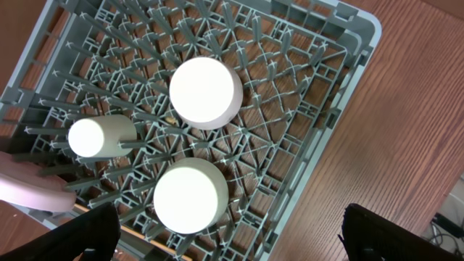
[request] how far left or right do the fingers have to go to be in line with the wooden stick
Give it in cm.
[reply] left: 16.9 centimetres
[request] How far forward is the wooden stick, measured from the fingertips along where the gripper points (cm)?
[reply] 22.8 centimetres
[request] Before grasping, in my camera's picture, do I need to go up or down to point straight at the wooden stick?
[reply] down
